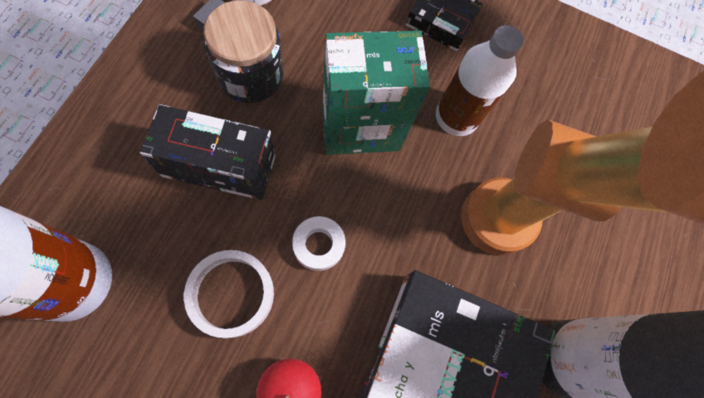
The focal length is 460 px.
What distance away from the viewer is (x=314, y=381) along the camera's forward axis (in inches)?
18.12

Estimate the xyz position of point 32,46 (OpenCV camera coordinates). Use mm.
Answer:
(-1112, -531, 1608)

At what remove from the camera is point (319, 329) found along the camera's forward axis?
52.1cm

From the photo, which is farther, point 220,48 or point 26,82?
point 26,82

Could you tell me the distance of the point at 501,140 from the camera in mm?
609

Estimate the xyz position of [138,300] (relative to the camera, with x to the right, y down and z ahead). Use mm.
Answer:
(-238, 113, 513)

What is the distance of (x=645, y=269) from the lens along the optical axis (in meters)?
0.57

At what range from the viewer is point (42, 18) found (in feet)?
5.39

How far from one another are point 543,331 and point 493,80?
0.882 ft

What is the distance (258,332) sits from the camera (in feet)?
1.69

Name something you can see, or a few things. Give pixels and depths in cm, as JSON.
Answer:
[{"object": "box", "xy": [209, 152], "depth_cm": 48.9}, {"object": "jar", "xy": [244, 50], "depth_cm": 50.6}]

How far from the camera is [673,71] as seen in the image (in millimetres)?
664

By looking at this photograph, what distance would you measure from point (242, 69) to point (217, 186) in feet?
0.46

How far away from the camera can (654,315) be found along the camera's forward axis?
38.7cm

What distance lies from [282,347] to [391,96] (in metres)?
0.29

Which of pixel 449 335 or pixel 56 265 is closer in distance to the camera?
pixel 56 265

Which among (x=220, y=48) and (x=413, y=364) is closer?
(x=413, y=364)

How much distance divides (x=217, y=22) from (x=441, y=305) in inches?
15.49
